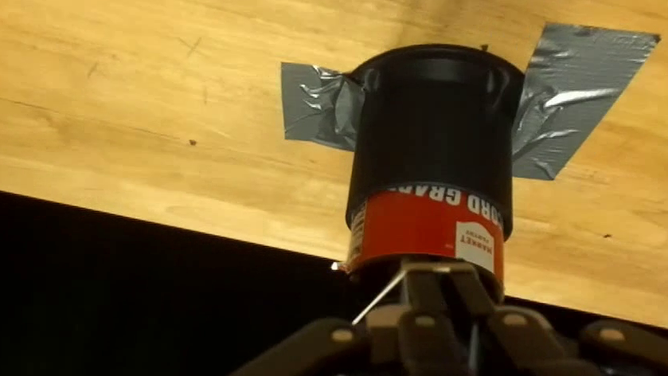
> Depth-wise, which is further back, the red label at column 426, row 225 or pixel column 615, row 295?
pixel column 615, row 295
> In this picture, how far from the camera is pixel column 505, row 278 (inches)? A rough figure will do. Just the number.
21
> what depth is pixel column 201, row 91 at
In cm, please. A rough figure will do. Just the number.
33
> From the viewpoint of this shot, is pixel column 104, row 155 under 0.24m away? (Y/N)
N
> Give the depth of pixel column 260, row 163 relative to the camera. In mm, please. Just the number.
398
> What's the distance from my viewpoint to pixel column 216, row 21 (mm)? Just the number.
280
